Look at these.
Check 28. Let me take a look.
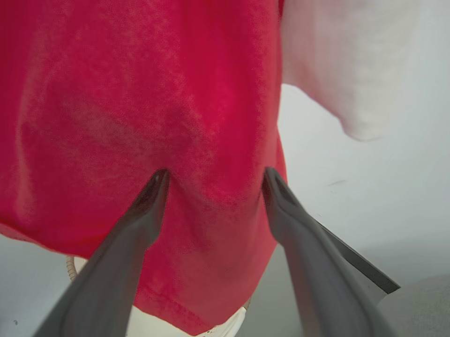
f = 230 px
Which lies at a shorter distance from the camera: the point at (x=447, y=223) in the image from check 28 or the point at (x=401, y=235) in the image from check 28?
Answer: the point at (x=447, y=223) in the image from check 28
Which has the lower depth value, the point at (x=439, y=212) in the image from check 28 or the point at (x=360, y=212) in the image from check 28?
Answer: the point at (x=439, y=212) in the image from check 28
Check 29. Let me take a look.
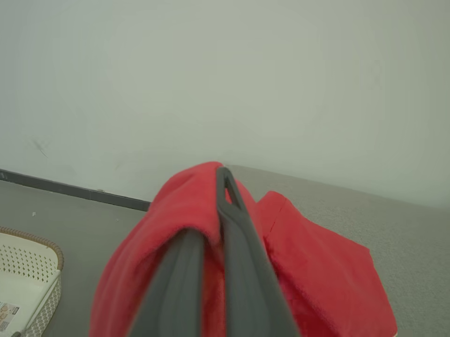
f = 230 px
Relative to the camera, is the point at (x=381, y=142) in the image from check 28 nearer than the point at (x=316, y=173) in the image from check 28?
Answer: yes
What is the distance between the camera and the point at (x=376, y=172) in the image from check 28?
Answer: about 477mm
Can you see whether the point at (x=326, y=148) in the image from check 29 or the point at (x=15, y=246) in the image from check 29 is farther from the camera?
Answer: the point at (x=326, y=148) in the image from check 29
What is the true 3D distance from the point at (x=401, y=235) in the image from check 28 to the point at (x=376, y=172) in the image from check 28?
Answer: about 138mm
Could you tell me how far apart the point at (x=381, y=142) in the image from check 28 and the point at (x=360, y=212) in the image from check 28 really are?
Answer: about 162mm
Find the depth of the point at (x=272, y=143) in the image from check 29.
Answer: about 620mm
